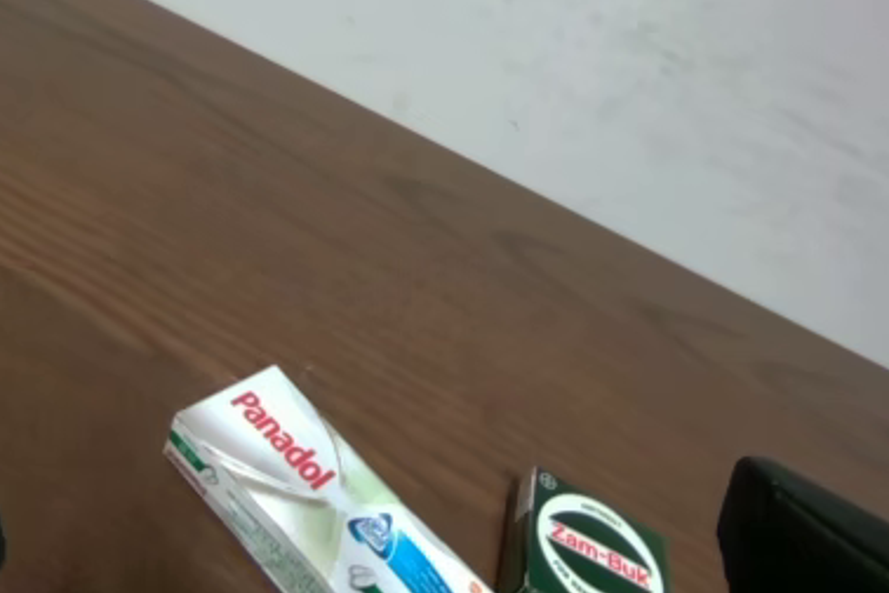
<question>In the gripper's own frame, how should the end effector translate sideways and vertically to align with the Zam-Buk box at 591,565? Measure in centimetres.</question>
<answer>Right: 9.7 centimetres, down: 17.3 centimetres.</answer>
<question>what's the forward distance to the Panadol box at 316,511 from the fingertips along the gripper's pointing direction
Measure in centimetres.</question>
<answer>~12.1 centimetres.</answer>
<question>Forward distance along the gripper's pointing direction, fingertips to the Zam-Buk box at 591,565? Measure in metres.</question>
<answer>~0.137 metres.</answer>
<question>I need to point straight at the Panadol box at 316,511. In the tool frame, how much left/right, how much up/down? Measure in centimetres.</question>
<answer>Left: 0.8 centimetres, down: 12.8 centimetres.</answer>
